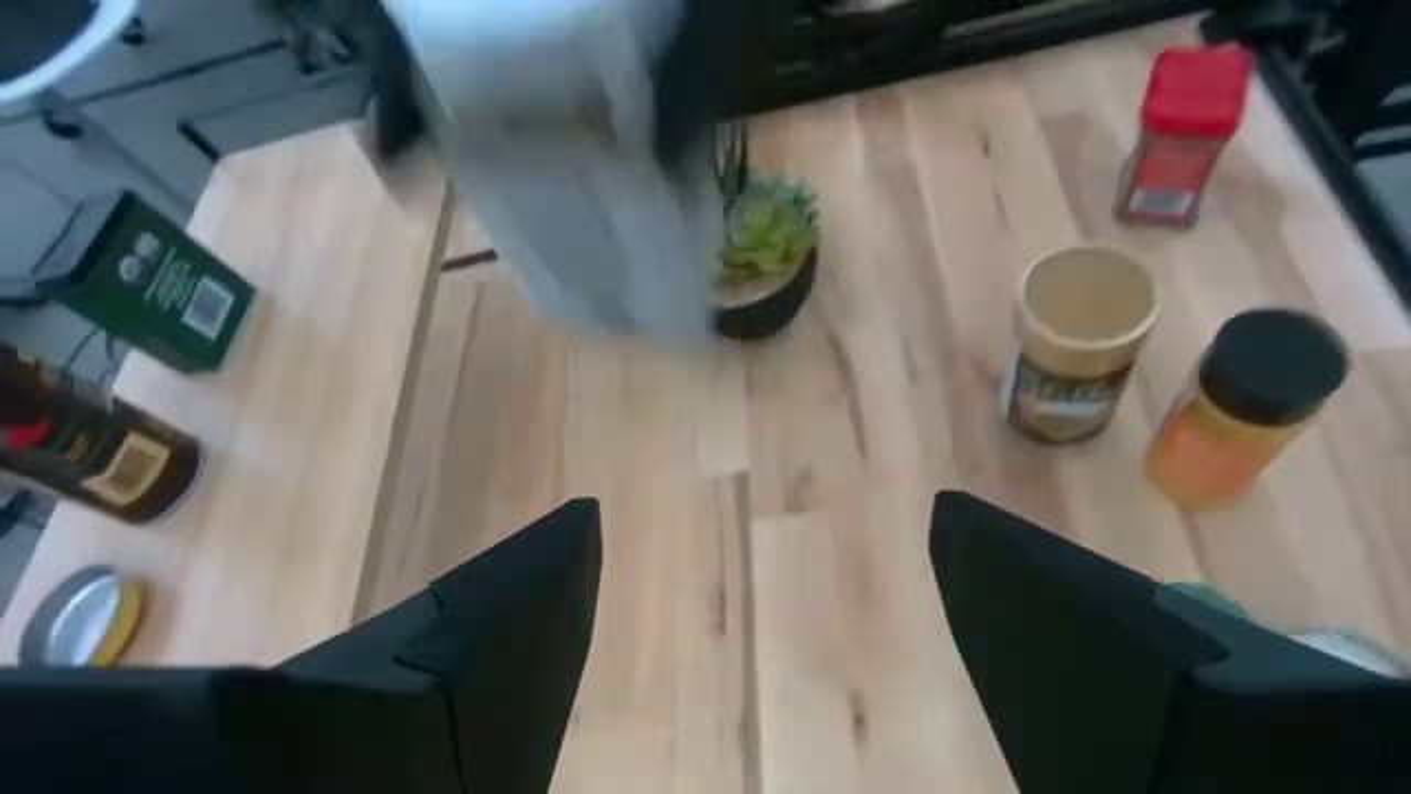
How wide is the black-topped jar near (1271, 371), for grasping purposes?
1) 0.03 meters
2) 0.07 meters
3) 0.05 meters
3

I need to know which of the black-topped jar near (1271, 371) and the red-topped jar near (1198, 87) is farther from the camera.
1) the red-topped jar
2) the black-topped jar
1

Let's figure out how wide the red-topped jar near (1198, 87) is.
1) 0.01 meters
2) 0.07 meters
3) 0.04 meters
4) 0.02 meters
3

